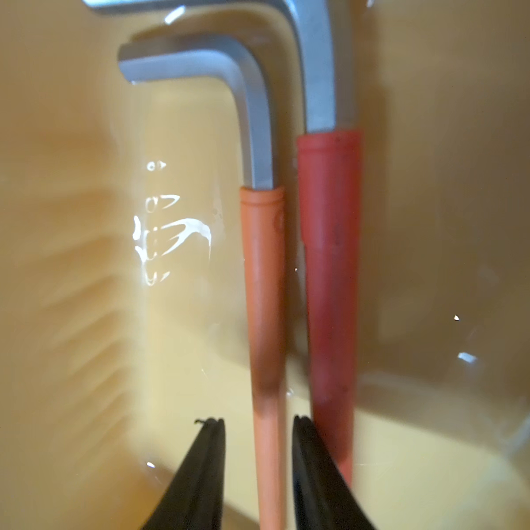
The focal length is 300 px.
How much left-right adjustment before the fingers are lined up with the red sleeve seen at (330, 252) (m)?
0.015 meters to the right
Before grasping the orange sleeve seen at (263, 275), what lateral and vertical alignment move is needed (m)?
0.001 meters to the right / 0.051 meters up
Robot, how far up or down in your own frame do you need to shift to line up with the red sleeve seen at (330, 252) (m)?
0.060 meters up
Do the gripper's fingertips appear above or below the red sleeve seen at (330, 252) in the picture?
below
